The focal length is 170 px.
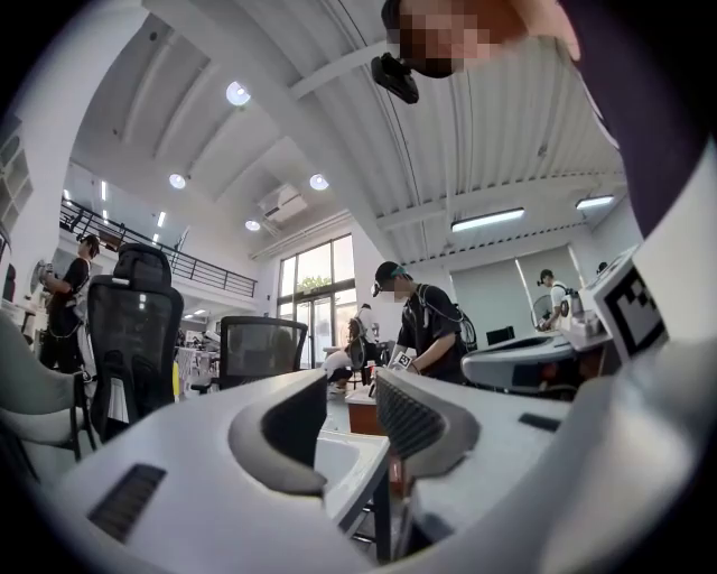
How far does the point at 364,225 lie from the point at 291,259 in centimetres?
455.7

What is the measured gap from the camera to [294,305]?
537.2cm

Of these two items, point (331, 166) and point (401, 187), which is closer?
point (331, 166)

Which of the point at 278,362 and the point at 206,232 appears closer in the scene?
the point at 278,362

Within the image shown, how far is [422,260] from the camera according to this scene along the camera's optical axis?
3.856 meters

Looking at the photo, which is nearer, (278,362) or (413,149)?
(278,362)

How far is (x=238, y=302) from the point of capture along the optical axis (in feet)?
16.438

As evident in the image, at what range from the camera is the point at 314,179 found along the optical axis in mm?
3734

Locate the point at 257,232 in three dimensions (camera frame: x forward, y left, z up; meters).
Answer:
(5.923, 3.919, 2.153)

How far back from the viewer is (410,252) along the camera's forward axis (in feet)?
11.292

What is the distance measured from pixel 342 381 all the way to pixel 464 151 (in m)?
3.788

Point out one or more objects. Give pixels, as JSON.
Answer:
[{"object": "ceiling", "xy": [337, 102]}]

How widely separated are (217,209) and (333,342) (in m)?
5.745

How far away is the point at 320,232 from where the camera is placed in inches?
210.17

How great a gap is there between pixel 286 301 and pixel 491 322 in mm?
5974

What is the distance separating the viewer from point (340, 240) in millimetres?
5374

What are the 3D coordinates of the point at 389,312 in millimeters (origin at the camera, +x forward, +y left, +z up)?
(3886, -755, -584)

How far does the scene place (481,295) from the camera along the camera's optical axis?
3.431 metres
